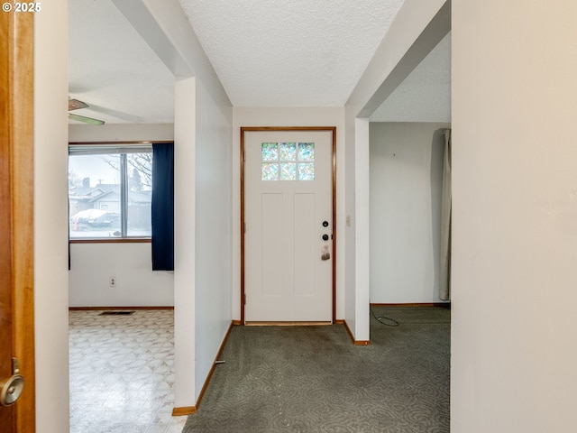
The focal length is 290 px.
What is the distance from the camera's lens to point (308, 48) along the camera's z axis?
6.61 feet

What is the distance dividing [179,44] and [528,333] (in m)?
1.90

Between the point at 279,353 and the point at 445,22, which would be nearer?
the point at 445,22

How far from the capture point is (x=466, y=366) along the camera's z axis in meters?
1.06

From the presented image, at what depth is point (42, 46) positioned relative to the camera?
68cm

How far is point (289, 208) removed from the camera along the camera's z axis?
3230mm

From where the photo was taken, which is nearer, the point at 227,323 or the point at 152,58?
the point at 152,58

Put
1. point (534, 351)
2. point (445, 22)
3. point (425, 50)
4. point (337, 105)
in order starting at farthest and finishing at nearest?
point (337, 105), point (425, 50), point (445, 22), point (534, 351)

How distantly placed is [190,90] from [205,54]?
1.43ft

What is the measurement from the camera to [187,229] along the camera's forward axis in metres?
1.78

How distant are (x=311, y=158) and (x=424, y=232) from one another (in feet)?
6.04

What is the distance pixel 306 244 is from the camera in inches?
127

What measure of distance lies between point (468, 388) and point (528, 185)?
2.43ft

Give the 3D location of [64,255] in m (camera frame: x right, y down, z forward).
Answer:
(-0.60, 0.10, 0.78)

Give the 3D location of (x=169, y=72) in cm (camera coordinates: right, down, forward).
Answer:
(-101, -122, 248)

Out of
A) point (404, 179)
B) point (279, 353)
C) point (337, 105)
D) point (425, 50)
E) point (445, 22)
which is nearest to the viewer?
point (445, 22)

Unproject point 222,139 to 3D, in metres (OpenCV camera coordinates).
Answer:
(-0.60, -0.70, 2.66)

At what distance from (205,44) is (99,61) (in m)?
0.93

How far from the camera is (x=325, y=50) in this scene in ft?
6.70

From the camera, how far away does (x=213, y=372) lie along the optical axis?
7.39 feet

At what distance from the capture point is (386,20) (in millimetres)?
1717

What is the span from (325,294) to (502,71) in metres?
2.70

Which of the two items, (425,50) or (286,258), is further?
(286,258)
